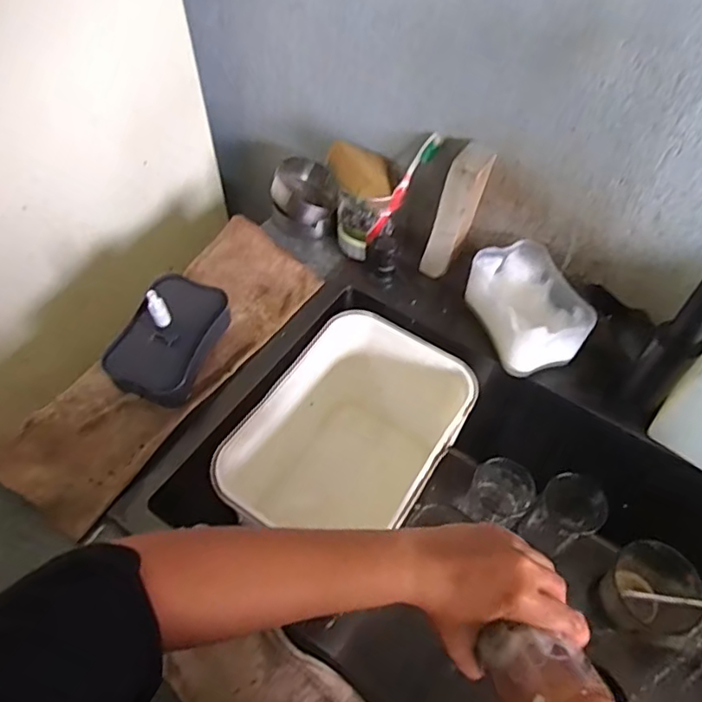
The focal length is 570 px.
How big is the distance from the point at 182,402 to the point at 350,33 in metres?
0.454

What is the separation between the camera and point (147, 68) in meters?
0.690

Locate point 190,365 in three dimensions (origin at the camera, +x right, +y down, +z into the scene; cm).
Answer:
(-16.9, 1.4, 59.1)

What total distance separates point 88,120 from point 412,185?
0.400 metres

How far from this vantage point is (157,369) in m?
0.587

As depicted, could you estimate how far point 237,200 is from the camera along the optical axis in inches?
36.13

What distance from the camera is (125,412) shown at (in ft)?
1.951

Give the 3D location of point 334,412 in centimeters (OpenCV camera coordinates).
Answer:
(-2.6, 9.3, 86.2)

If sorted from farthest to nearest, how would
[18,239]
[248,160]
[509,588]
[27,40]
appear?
[248,160]
[18,239]
[27,40]
[509,588]

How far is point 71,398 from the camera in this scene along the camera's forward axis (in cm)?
60.1

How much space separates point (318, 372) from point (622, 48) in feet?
1.498

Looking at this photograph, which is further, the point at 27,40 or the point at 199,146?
the point at 199,146

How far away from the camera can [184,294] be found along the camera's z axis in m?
0.622

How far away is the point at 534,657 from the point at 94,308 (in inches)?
27.73

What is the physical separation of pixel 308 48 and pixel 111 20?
23.0 cm

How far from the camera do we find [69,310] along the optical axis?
76.9cm

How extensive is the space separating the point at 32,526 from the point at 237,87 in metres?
0.628

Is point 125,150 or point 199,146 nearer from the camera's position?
point 125,150

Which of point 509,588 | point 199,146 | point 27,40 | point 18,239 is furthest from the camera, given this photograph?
point 199,146

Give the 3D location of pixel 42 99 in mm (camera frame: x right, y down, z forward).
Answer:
(-335, -274, 600)

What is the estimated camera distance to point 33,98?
0.589m

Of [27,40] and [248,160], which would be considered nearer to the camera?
[27,40]

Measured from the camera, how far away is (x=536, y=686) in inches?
14.23
